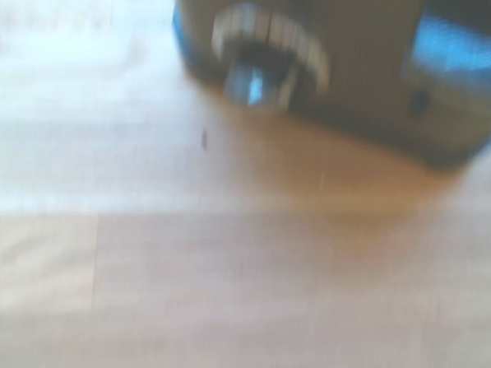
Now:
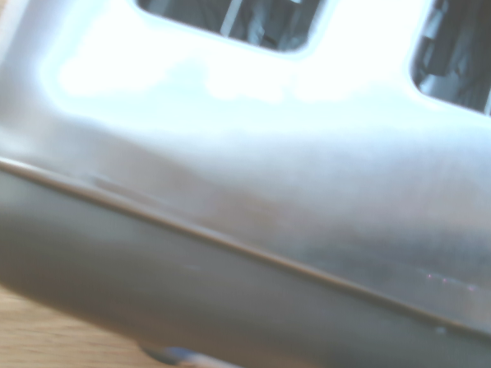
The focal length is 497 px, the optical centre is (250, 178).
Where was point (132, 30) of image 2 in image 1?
out of view
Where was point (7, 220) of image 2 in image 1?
out of view
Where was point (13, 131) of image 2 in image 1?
out of view
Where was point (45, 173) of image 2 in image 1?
out of view
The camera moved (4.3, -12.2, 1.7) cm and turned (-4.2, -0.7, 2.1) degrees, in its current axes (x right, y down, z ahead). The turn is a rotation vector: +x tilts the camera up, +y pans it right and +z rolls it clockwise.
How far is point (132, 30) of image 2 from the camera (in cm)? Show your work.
Match in image 1: out of view, so can't triangulate
Depth by eye ≈ 11.0 cm
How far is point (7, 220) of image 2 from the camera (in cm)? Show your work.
Match in image 1: out of view, so can't triangulate
Depth by eye ≈ 11.0 cm
